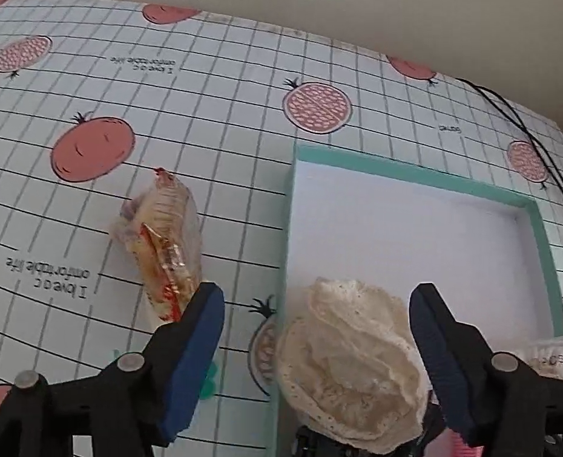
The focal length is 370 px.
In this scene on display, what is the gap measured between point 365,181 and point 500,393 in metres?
0.222

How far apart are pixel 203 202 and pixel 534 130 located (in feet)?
1.362

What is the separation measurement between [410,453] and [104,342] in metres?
0.180

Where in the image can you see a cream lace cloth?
(353, 367)

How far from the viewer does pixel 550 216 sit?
12.53 inches

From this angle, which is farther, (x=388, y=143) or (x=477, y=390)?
(x=388, y=143)

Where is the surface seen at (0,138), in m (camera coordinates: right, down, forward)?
(-0.238, -0.068, 0.241)

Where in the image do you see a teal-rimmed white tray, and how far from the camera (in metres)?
[540, 240], 0.266 metres

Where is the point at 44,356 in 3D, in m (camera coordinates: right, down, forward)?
(-0.143, 0.079, 0.182)

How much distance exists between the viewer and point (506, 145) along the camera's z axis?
0.356 metres

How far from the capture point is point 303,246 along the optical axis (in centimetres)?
24.8

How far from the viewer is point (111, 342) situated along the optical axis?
197 mm

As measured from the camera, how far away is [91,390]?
7.0 centimetres

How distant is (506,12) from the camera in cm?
34.5

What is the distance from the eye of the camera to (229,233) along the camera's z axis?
0.246 metres

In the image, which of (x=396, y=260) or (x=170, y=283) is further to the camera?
(x=396, y=260)

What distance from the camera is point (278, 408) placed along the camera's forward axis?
0.170 metres

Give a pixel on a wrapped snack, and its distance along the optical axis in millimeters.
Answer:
[165, 240], 138 millimeters

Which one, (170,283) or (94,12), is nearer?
(170,283)

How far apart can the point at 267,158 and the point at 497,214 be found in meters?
0.210
